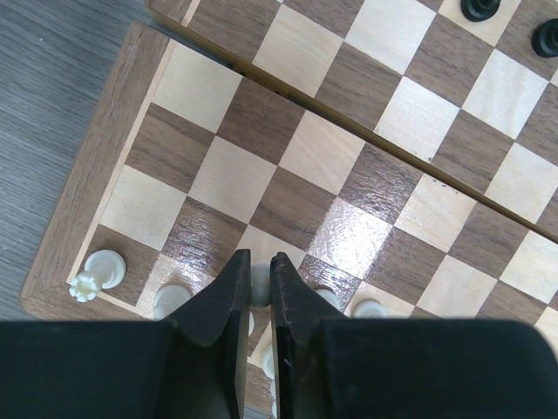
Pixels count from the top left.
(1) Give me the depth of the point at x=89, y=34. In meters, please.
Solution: Around 0.179 m.
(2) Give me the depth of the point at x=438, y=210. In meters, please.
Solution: Around 0.178 m.
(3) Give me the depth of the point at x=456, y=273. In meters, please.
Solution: Around 0.185 m.
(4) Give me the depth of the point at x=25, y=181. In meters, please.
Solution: Around 0.187 m.
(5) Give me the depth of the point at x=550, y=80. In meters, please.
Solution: Around 0.174 m.
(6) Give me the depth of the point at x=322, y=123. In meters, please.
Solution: Around 0.167 m.
